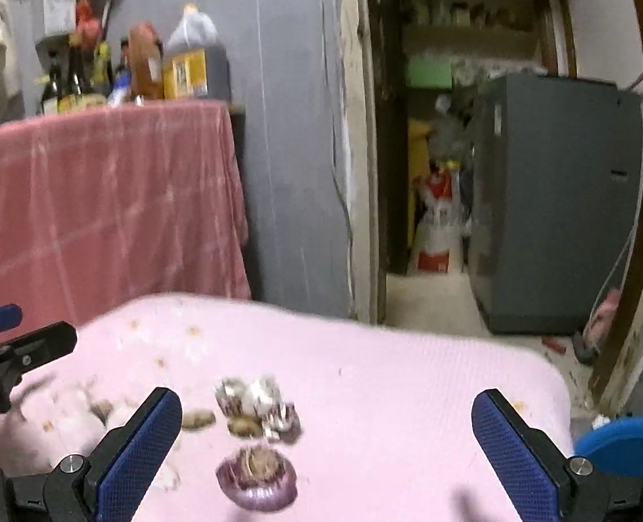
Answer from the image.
What's the range from the camera to point x=613, y=229 (centimeters)? Return JSON.
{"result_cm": 79.3}

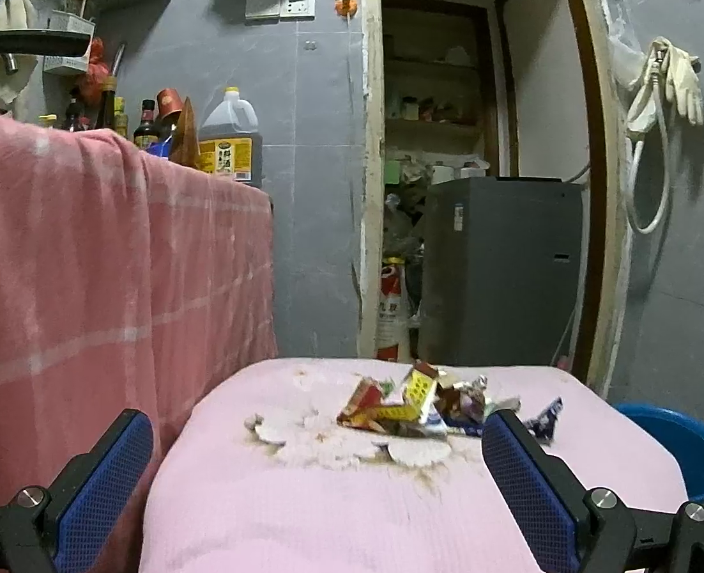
What's the range from the camera to point x=90, y=417 (centimeters)? Return JSON.
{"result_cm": 19.6}

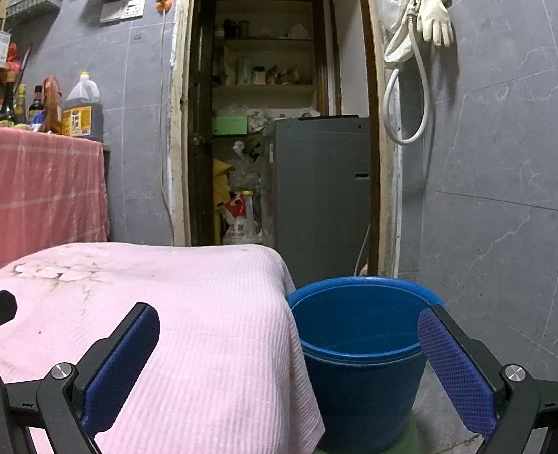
What's the range from the camera to point x=543, y=224 (centimeters)? Return JSON.
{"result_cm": 48.0}

